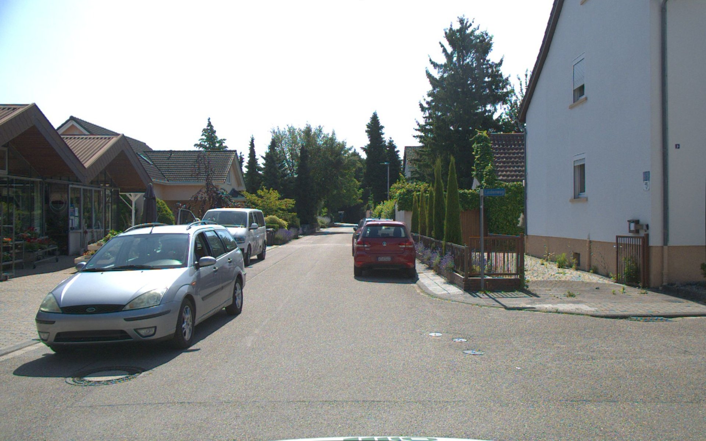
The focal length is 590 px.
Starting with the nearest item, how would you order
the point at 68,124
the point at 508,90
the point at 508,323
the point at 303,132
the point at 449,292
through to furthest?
1. the point at 508,323
2. the point at 449,292
3. the point at 68,124
4. the point at 508,90
5. the point at 303,132

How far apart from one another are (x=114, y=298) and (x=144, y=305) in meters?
0.41

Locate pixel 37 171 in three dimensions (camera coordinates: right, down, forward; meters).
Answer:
(-10.87, -1.47, 20.10)

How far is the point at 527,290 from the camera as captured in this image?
42.2 ft

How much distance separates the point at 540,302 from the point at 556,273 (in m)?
5.06

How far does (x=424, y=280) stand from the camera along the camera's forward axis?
15.5 metres

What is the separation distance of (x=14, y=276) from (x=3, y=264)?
64 cm

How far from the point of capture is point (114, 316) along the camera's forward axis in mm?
7112

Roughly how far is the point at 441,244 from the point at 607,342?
9397 millimetres

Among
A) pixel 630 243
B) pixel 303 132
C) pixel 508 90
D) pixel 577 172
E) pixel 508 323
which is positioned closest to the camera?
pixel 508 323

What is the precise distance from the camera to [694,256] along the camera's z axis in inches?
514

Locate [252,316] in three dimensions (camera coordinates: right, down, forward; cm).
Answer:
(-174, 156, 969)

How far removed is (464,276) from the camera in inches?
524

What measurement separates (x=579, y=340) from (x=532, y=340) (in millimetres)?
625

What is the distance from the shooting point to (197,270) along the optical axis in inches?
321

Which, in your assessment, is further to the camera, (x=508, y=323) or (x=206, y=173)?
(x=206, y=173)

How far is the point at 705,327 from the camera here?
8724mm

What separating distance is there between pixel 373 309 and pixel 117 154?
16291 mm

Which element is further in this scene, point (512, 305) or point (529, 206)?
point (529, 206)

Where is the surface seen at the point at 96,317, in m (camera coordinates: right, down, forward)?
(-3.17, 1.15, 7.17)

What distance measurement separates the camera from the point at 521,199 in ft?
89.4

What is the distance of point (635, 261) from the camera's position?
1380 centimetres

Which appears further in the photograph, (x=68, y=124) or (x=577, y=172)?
(x=68, y=124)
